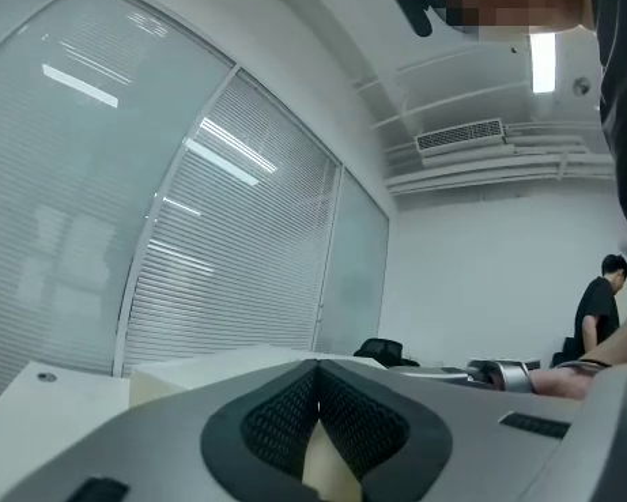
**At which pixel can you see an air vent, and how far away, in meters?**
<460, 135>, 1.51 m

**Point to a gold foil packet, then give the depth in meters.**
gold foil packet not visible

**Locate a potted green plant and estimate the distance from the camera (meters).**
no potted green plant visible

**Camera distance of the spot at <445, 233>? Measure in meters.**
about 2.00 m

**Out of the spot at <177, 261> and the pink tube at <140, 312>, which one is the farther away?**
not visible

